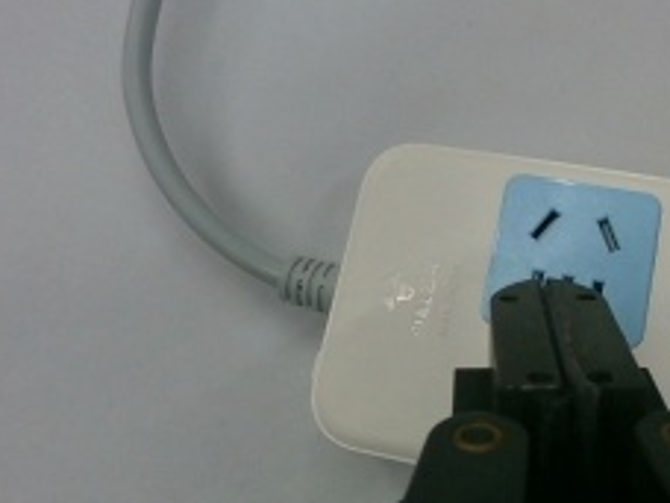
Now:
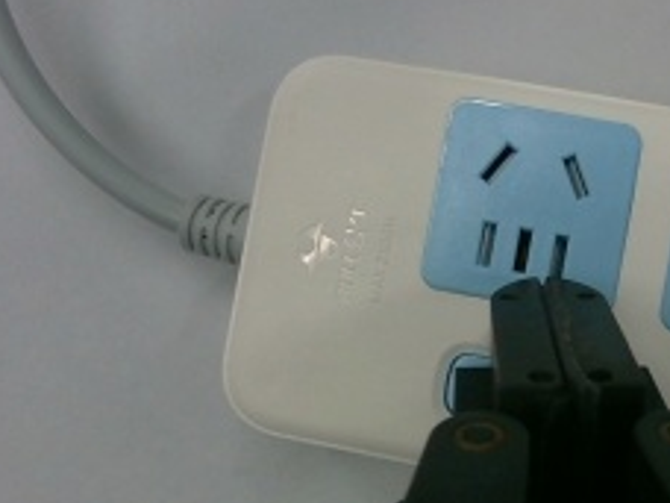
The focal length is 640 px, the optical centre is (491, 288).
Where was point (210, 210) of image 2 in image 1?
[304, 267]
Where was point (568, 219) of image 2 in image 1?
[603, 268]
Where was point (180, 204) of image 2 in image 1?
[280, 263]
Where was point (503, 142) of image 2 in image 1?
[549, 208]
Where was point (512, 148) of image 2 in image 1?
[556, 213]
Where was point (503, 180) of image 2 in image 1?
[550, 238]
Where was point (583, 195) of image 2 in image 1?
[615, 249]
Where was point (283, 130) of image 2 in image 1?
[372, 201]
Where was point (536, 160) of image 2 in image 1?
[576, 222]
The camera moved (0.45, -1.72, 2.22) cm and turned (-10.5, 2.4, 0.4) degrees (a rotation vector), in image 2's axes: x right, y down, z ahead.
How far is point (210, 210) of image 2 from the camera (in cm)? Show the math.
Match in image 1: (304, 267)
Lens distortion: small
Corrected for the turn = (304, 267) rotated by (10.5, -2.4, -0.4) degrees = (269, 148)
Disparity in y = 148 - 210 = -62 px
Pixels from centre = 148 - 288 = -140 px
Depth = (focal length × move down - pixels from centre × move ahead) / disparity = (640 × (-1.72) - (-140) × 2.22) / (-62) = (-1100.8 - (-310.8)) / (-62) = -790 / (-62) = 12.7 cm
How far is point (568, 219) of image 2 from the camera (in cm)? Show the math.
Match in image 1: (603, 268)
Lens distortion: small
Corrected for the turn = (603, 268) rotated by (10.5, -2.4, -0.4) degrees = (577, 148)
Disparity in y = 148 - 219 = -71 px
Pixels from centre = 148 - 288 = -140 px
Depth = (focal length × move down - pixels from centre × move ahead) / disparity = (640 × (-1.72) - (-140) × 2.22) / (-71) = (-1100.8 - (-310.8)) / (-71) = -790 / (-71) = 11.1 cm
